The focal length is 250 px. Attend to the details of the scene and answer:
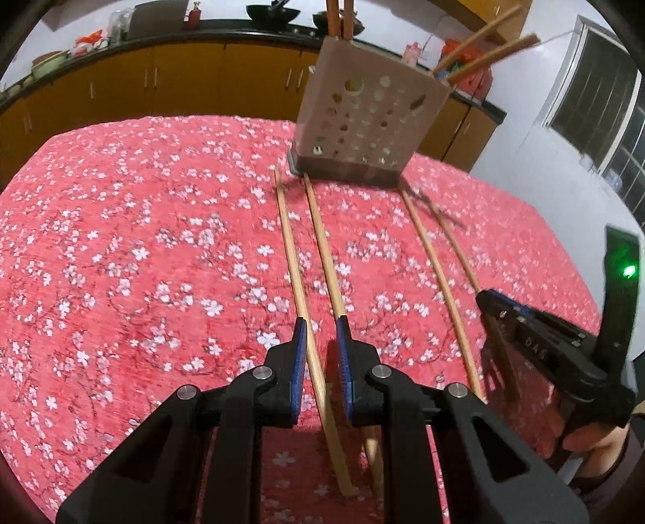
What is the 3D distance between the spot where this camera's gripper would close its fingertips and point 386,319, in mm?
57

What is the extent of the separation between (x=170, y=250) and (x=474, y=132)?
6.710 ft

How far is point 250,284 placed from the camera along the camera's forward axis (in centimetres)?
15.4

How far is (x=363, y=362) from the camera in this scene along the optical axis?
0.09m

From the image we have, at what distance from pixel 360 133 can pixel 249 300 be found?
185mm

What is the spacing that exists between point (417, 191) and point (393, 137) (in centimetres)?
9.8

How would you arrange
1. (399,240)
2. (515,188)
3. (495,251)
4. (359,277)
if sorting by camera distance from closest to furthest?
(359,277), (399,240), (495,251), (515,188)

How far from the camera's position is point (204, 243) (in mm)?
162

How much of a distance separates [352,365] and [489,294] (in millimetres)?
174

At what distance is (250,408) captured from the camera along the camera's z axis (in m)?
0.06

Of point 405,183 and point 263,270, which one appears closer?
point 263,270

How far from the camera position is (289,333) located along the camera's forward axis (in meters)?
0.14

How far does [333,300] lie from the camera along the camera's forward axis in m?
0.16

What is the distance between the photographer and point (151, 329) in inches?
4.51

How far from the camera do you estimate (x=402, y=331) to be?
16.2 cm

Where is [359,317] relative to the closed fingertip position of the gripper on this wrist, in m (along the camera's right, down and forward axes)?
(0.025, 0.002, 0.030)

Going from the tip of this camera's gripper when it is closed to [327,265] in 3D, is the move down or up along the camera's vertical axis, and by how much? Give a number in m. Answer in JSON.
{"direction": "up", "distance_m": 0.032}

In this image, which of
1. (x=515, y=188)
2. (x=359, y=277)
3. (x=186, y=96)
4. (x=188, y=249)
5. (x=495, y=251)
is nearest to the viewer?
(x=188, y=249)

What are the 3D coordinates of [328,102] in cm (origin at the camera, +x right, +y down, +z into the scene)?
(0.6, -13.9, 18.5)

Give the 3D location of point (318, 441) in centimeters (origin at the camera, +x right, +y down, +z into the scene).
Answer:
(-0.2, 9.3, 10.4)

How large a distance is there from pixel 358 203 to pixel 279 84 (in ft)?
3.91

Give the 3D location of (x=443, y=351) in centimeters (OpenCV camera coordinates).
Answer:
(9.0, 6.6, 15.9)

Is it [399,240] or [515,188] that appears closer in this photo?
[399,240]

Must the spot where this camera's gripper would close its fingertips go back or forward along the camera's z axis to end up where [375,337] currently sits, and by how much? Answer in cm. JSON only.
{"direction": "forward", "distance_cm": 2.2}

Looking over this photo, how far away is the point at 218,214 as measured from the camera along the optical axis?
0.601 feet

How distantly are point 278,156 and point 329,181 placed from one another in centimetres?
6.5
